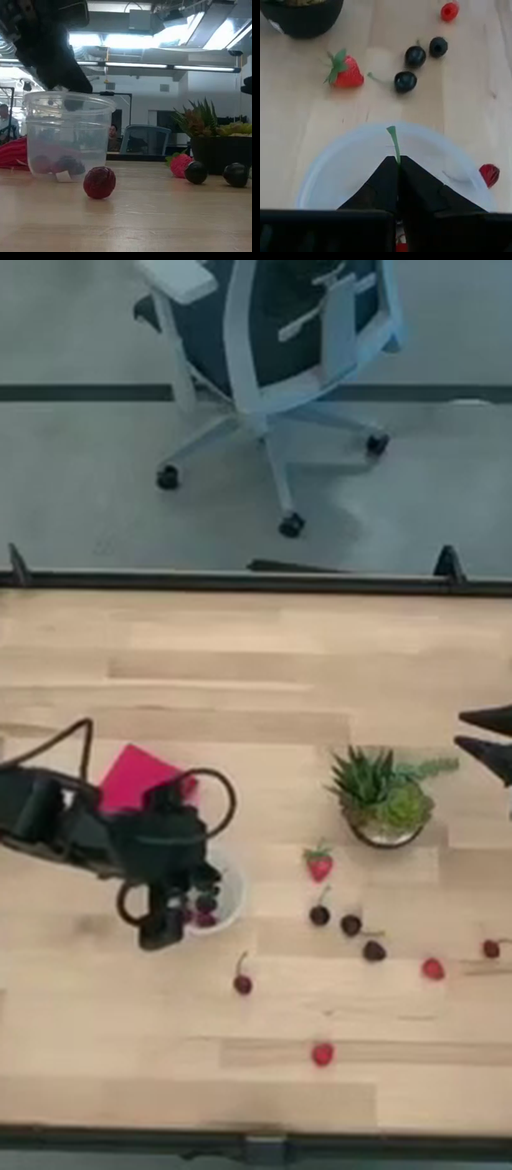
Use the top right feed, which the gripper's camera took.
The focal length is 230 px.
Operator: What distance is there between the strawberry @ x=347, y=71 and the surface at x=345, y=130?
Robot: 60 mm
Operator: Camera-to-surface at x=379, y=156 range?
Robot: 150 mm
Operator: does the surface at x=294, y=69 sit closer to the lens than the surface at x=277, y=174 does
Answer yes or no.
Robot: No
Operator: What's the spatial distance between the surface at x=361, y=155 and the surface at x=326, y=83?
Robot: 128 mm
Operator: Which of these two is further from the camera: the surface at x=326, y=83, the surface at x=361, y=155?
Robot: The surface at x=326, y=83
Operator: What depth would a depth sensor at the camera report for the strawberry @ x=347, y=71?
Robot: 229 mm
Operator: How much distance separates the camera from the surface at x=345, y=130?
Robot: 225 mm
